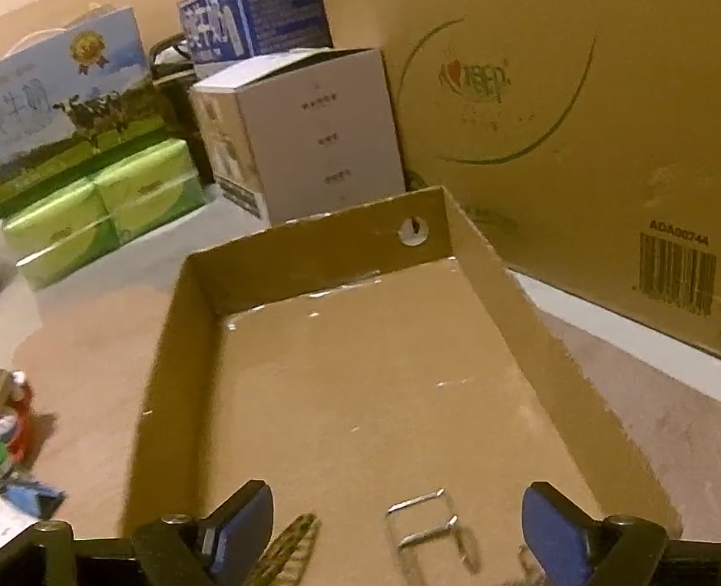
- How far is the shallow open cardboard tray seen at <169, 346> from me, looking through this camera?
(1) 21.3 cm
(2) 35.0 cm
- (2) 35.0 cm
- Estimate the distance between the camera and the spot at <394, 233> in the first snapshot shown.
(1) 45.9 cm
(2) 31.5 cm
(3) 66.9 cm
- (1) 45.9 cm
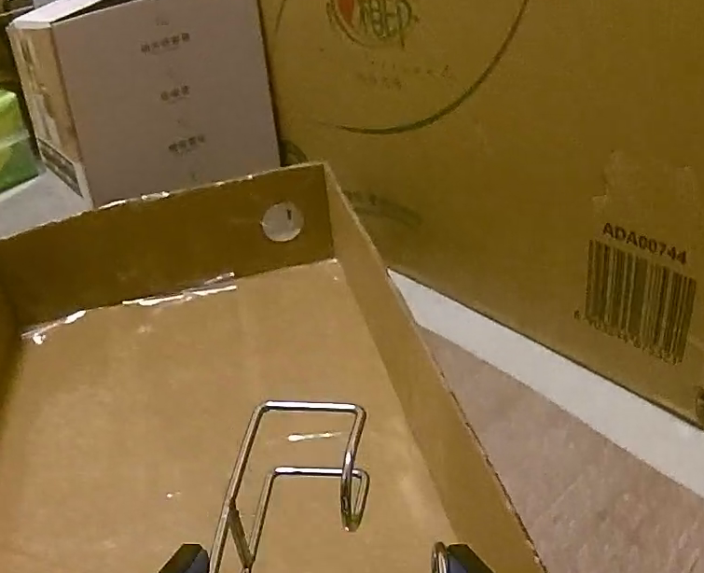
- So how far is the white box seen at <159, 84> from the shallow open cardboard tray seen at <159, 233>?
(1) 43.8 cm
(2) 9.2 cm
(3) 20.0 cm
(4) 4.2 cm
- (2) 9.2 cm
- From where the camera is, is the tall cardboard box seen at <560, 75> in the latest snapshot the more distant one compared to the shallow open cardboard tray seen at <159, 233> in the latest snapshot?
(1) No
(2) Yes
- (1) No
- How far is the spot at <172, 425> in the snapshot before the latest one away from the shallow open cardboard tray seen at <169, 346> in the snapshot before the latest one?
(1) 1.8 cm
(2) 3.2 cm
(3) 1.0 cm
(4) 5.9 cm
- (4) 5.9 cm
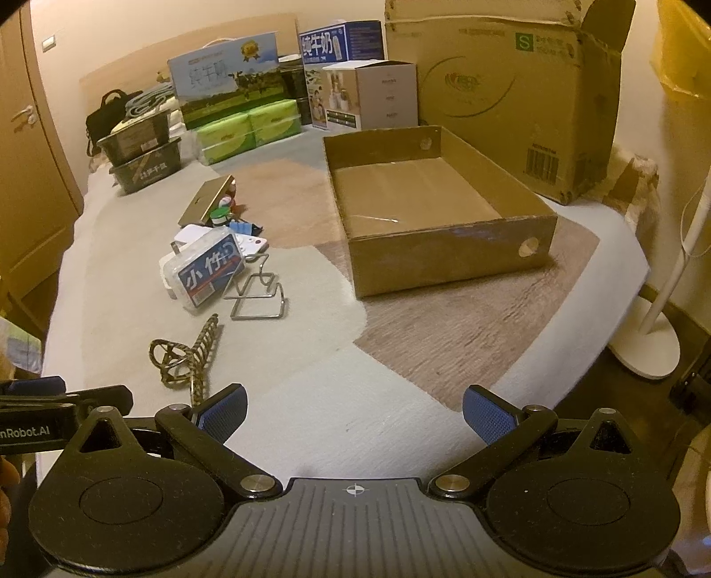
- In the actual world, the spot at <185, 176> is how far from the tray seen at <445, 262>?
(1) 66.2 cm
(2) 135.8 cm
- (1) 66.2 cm
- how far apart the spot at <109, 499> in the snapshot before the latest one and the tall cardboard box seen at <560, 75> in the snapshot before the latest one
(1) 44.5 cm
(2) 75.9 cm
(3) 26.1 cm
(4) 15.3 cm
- (3) 26.1 cm
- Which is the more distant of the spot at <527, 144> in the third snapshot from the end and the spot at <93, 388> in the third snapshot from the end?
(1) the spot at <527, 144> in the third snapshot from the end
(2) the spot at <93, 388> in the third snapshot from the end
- (2) the spot at <93, 388> in the third snapshot from the end
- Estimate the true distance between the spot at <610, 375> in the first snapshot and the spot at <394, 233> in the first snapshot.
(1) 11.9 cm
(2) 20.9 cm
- (2) 20.9 cm
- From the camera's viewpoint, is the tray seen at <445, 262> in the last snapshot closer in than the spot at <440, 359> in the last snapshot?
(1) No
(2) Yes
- (1) No
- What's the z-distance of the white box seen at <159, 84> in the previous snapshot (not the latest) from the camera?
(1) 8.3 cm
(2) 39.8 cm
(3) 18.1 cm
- (2) 39.8 cm
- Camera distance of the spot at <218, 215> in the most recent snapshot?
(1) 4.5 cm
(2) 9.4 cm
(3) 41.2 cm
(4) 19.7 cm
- (3) 41.2 cm
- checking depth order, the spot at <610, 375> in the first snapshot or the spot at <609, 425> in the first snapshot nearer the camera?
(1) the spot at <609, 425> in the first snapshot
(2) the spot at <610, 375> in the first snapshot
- (1) the spot at <609, 425> in the first snapshot
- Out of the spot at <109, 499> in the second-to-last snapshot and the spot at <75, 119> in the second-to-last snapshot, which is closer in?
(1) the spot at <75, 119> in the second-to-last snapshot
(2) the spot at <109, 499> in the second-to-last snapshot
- (2) the spot at <109, 499> in the second-to-last snapshot
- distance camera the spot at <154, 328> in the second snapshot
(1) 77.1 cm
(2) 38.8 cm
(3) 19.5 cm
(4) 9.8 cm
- (2) 38.8 cm
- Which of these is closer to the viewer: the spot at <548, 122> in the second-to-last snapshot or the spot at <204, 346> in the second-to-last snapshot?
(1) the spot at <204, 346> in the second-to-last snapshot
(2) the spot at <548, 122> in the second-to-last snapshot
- (2) the spot at <548, 122> in the second-to-last snapshot
